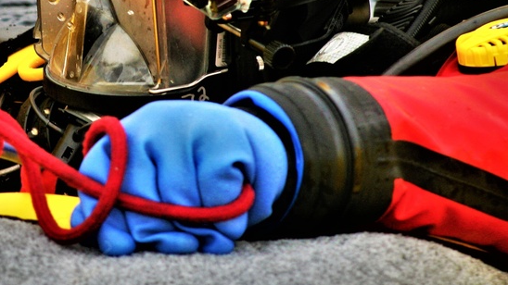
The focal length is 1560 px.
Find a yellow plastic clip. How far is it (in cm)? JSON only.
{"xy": [2, 73], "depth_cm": 131.3}
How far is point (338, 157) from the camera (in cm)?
95.2
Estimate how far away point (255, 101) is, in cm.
97.4
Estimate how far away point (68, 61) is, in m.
1.167
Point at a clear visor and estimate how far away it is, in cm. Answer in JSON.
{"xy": [113, 18], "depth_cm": 115.7}
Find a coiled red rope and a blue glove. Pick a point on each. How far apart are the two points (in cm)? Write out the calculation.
Coiled red rope: pixel (1, 128), depth ≈ 94.7 cm
Blue glove: pixel (187, 175), depth ≈ 93.0 cm
Gap across the image ≈ 11.5 cm
Depth gap = 94.7 - 93.0 = 1.7 cm
Total distance = √(gap across the image² + depth gap²) = √(11.5² + 1.7²) = 11.6 cm
